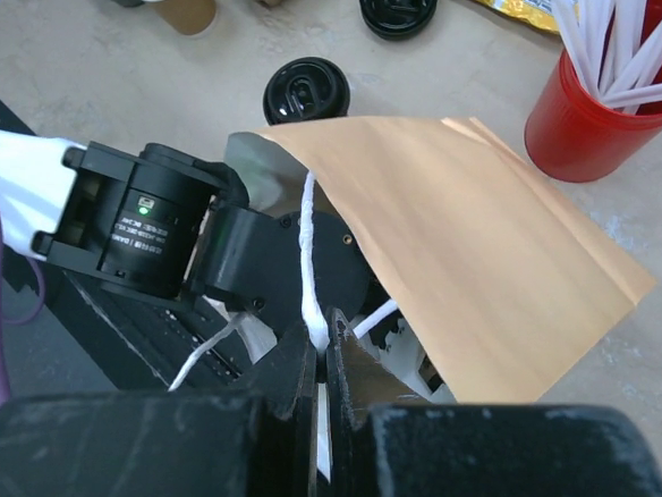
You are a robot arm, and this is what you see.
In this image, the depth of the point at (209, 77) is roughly 586 mm.
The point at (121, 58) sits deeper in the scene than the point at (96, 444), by 590 mm.
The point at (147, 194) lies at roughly 229 mm from the camera.
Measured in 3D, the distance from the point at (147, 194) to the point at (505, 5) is 461 mm.
